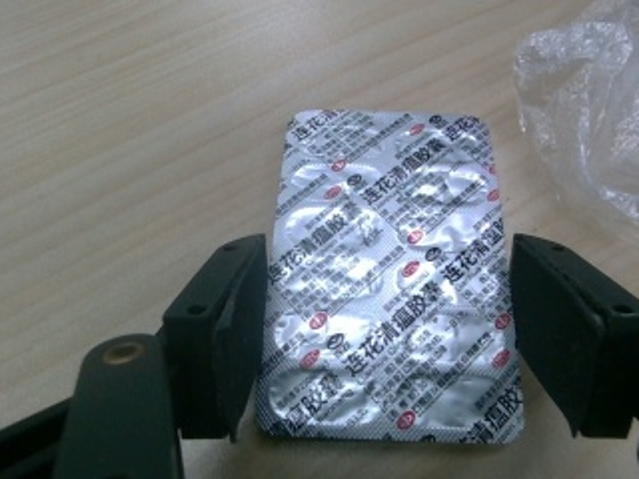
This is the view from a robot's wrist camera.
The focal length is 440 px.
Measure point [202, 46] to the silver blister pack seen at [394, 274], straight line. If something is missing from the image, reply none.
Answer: 10.8 cm
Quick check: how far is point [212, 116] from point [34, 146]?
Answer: 5.3 cm
